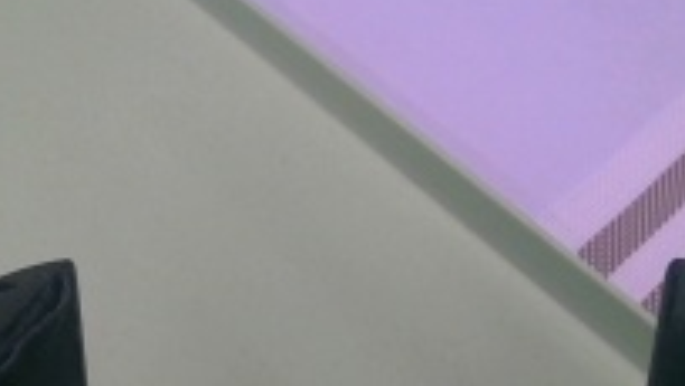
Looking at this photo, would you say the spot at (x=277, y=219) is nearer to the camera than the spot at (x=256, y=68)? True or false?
True
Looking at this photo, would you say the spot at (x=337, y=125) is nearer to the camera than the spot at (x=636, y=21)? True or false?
True
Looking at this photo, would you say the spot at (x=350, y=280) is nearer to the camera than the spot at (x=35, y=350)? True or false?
False
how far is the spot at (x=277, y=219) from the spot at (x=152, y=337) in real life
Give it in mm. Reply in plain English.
Close to 51 millimetres.
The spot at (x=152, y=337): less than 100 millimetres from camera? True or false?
False
